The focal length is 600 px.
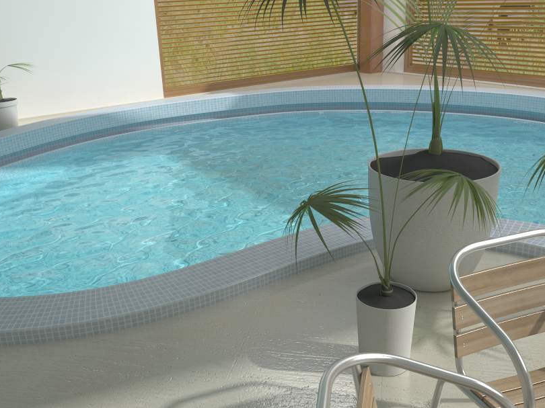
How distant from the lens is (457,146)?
6939 millimetres

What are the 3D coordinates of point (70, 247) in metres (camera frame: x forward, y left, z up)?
(4.55, 1.56, -0.34)

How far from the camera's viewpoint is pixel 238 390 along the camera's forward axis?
242cm

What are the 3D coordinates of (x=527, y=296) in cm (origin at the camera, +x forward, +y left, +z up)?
(195, -82, -30)

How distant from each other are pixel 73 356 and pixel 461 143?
18.2 feet

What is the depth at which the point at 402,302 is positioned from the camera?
240 centimetres

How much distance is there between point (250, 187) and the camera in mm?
5783

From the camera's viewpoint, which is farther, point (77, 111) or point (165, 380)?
point (77, 111)

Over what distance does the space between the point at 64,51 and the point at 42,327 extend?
644 centimetres

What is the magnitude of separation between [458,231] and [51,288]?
8.55ft

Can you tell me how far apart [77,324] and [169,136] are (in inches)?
216

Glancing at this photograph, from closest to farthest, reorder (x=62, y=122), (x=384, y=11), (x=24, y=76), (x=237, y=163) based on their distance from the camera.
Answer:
(x=237, y=163) → (x=62, y=122) → (x=24, y=76) → (x=384, y=11)

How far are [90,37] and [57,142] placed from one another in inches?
70.1

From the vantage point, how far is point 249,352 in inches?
105

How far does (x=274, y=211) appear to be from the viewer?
514cm

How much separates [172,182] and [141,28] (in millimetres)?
3803

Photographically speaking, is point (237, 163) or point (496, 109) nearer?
point (237, 163)

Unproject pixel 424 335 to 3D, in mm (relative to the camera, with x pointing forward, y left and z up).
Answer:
(2763, -702, -605)

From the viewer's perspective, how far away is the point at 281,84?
34.0ft

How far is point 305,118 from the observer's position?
28.8 ft

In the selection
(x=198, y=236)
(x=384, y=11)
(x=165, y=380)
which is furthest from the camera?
(x=384, y=11)

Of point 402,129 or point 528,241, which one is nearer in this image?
point 528,241

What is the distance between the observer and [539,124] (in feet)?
25.7
